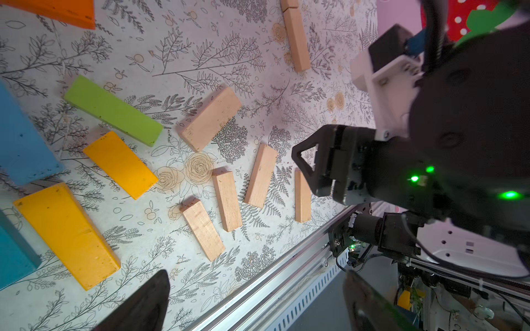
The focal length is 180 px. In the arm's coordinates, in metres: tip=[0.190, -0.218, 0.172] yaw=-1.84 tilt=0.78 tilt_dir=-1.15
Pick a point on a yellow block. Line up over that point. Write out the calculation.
Yellow block: pixel (52, 210)
Going straight down, the gripper lands at: (177, 215)
Offset right in the image ≈ -0.100 m
Offset up in the image ≈ 0.021 m
Image right, in the arm's axes = (cos(yaw), sin(yaw)) = (cos(-1.84), sin(-1.84)) = (-0.266, -0.964)
Image up, in the arm's axes = (-sin(yaw), cos(yaw)) = (0.964, -0.266)
Move = offset right * image right + offset up * image up = -0.100 * (-0.266, -0.964) + 0.021 * (0.964, -0.266) = (0.047, 0.091) m
Goal = tip + move = (0.190, -0.218) + (0.047, 0.091) = (0.237, -0.127) m
Length of the move = sqrt(0.047^2 + 0.091^2) = 0.102 m
Lined up before the move (within 0.02 m)? 0.102 >= 0.02, so no
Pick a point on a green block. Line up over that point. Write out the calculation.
Green block: pixel (85, 94)
Going straight down, the gripper lands at: (177, 215)
Offset right in the image ≈ -0.079 m
Offset up in the image ≈ 0.115 m
Image right, in the arm's axes = (cos(yaw), sin(yaw)) = (cos(-1.84), sin(-1.84)) = (-0.266, -0.964)
Image up, in the arm's axes = (-sin(yaw), cos(yaw)) = (0.964, -0.266)
Move = offset right * image right + offset up * image up = -0.079 * (-0.266, -0.964) + 0.115 * (0.964, -0.266) = (0.132, 0.046) m
Goal = tip + move = (0.190, -0.218) + (0.132, 0.046) = (0.322, -0.172) m
Length of the move = sqrt(0.132^2 + 0.046^2) = 0.140 m
Lined up before the move (within 0.02 m)? 0.140 >= 0.02, so no
